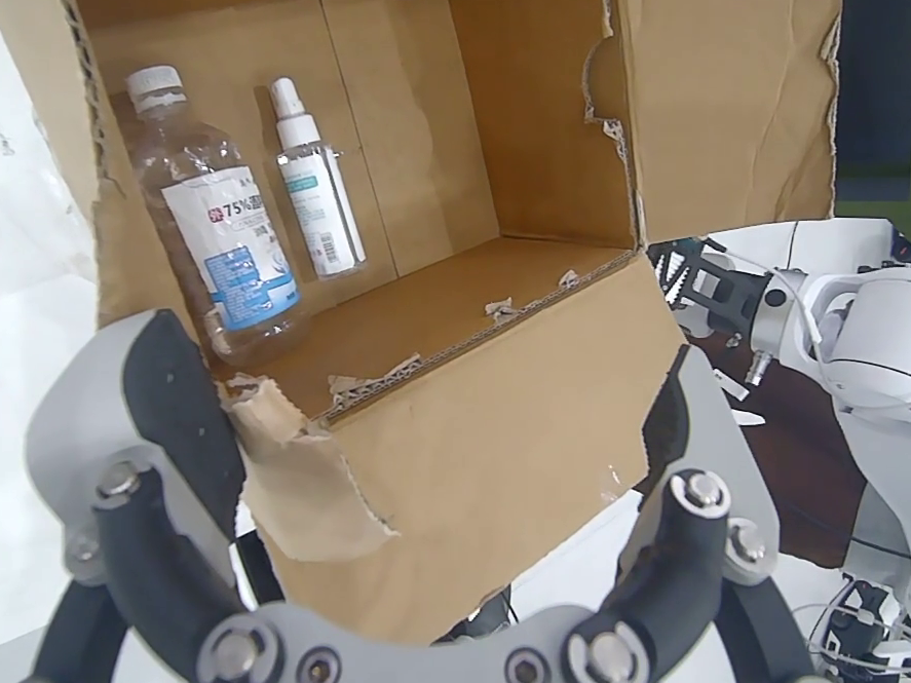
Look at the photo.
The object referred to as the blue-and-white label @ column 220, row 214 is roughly 90 mm long.
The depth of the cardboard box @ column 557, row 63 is 334 mm.
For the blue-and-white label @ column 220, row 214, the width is 49 mm.
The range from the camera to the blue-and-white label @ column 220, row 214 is 278 mm.
